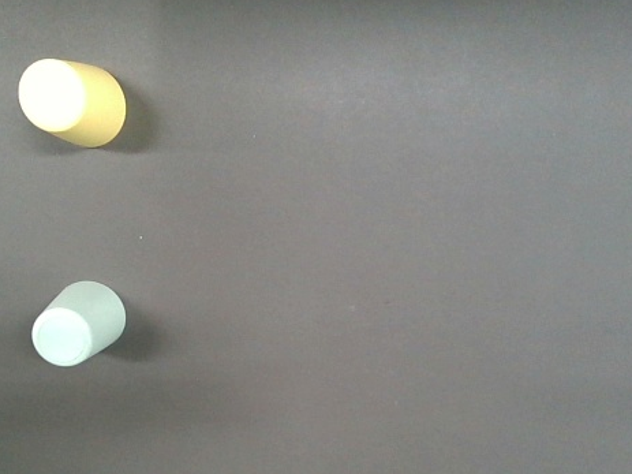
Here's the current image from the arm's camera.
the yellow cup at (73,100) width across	0.063 metres
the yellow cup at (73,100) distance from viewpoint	0.429 metres
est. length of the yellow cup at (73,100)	0.101 metres
